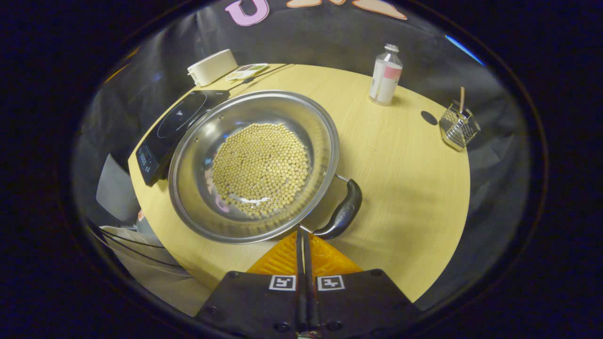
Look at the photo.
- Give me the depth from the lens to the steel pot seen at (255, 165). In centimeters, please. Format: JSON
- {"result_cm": 22.9}
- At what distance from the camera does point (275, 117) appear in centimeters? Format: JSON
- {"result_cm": 24.4}
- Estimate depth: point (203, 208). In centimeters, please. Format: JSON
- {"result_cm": 18.5}
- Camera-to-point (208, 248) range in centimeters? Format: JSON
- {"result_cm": 18.3}
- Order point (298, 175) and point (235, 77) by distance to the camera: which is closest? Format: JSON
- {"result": "point (298, 175)"}
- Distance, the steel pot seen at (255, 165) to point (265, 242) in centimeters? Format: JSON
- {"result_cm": 13.3}
